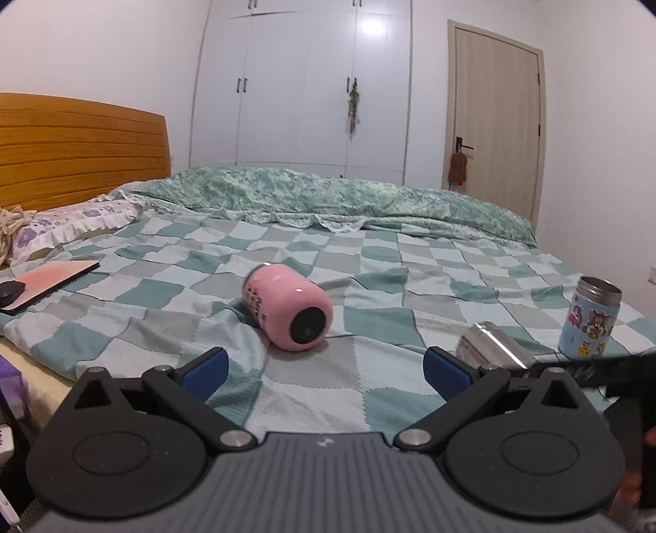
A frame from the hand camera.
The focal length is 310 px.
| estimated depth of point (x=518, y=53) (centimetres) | 167.7 |
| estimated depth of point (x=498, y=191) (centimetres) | 206.6 |
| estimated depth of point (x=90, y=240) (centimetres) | 69.1 |
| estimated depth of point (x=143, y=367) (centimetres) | 25.2 |
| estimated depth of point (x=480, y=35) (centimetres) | 167.4 |
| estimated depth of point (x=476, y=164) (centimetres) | 202.4 |
